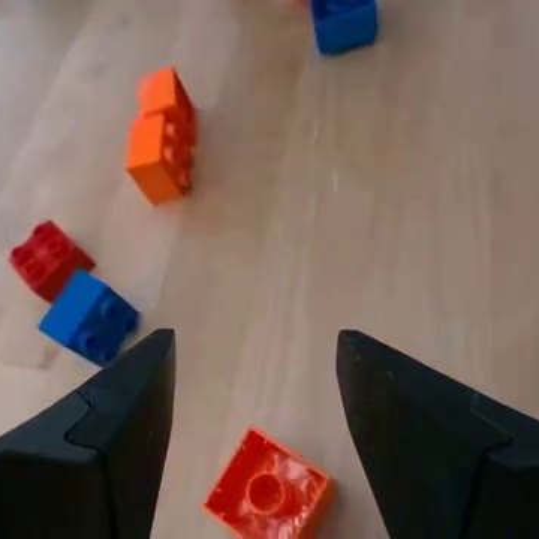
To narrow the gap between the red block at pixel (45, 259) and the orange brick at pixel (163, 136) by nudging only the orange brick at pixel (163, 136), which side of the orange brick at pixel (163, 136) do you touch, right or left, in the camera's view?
right
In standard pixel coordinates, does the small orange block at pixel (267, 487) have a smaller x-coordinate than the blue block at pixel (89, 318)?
no
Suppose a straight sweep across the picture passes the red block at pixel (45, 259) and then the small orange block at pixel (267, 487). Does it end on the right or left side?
right
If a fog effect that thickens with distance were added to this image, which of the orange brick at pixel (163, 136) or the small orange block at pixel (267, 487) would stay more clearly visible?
the small orange block
